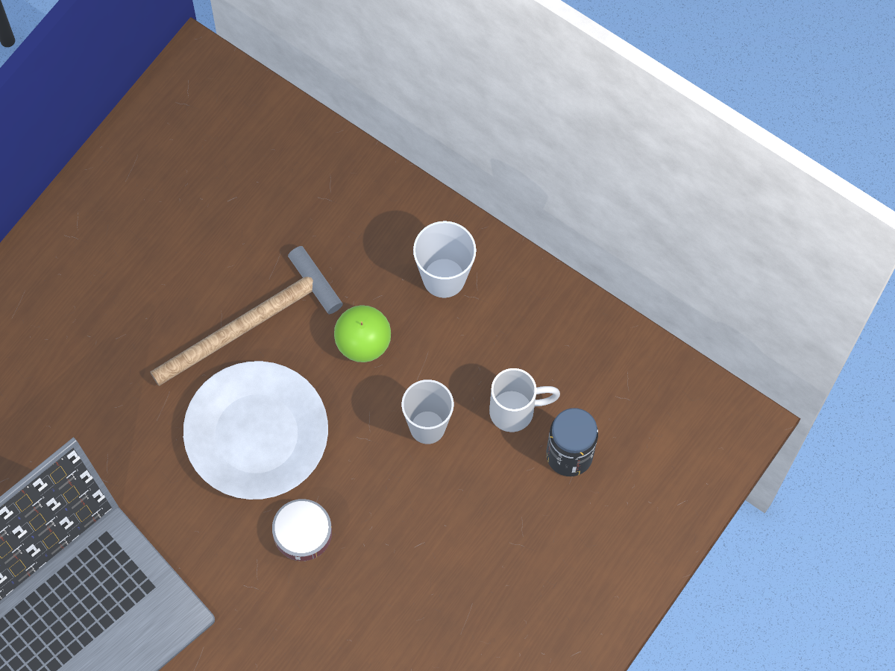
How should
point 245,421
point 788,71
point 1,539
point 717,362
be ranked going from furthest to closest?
point 788,71, point 717,362, point 245,421, point 1,539

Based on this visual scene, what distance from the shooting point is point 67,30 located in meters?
3.248

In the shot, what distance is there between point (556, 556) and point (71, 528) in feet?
2.281

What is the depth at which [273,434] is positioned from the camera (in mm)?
3381

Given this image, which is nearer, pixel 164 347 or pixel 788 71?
pixel 164 347

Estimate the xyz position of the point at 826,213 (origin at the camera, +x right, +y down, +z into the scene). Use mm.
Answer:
(485, -156, 2955)

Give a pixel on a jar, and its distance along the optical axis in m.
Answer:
(572,442), 3.252 m

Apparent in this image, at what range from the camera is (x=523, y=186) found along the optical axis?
3.523m

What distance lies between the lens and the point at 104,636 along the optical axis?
3.268 m

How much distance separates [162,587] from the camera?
3293 millimetres

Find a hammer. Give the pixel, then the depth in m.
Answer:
(256,316), 3.421 m

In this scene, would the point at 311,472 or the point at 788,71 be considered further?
the point at 788,71

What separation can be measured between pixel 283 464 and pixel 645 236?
2.053 ft

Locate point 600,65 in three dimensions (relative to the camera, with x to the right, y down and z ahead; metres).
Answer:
(0.200, -0.352, 3.011)

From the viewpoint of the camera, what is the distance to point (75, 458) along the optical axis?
3.185 metres

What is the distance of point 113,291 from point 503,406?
62.4 centimetres

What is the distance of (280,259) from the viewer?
3.479m

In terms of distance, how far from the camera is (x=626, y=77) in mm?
2991

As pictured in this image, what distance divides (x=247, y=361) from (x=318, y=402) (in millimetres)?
122
